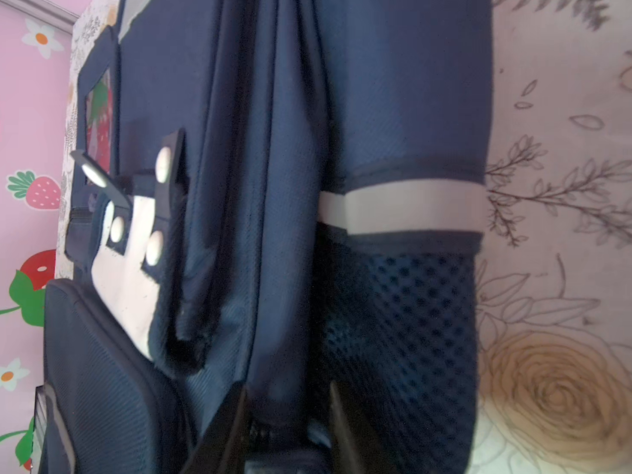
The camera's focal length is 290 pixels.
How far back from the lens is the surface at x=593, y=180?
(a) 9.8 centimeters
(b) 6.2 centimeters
(a)
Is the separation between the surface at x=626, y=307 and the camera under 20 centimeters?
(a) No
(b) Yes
(b)
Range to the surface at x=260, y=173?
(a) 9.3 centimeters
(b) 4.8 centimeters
(a)
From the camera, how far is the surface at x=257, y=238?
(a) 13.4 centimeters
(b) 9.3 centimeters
(b)
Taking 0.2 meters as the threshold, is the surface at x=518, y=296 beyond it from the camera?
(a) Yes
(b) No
(b)
